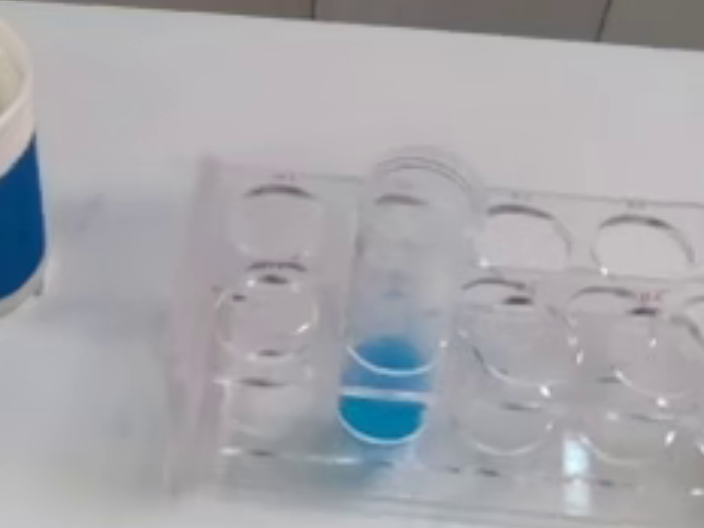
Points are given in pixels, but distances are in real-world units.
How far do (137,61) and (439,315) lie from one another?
0.24 m

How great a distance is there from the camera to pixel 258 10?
1.37 m

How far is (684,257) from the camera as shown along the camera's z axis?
11.95 inches

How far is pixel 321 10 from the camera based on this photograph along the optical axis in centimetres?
141.9

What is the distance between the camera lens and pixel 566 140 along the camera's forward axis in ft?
1.42

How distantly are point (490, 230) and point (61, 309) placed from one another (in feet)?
0.53

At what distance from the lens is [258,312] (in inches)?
11.15

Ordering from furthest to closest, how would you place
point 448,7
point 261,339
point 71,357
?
point 448,7, point 71,357, point 261,339

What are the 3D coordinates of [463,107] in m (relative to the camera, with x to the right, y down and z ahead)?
(0.048, -0.069, 0.444)

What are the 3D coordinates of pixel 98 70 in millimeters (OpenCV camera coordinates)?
(-118, -89, 448)

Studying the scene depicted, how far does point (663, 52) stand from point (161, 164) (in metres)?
0.24

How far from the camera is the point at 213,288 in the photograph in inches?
11.20

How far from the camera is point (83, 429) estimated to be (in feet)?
1.07

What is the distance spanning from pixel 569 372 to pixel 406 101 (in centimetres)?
19.5

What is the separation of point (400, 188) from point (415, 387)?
6.8 centimetres

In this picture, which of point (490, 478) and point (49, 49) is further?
point (49, 49)

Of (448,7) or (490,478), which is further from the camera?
(448,7)

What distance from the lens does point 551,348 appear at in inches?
11.15

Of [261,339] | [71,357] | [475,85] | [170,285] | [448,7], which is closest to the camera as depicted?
[261,339]

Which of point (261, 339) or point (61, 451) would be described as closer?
point (261, 339)

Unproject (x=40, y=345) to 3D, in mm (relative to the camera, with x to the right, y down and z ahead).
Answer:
(-114, 30, 347)

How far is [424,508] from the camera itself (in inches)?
12.44

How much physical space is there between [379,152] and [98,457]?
0.592 feet
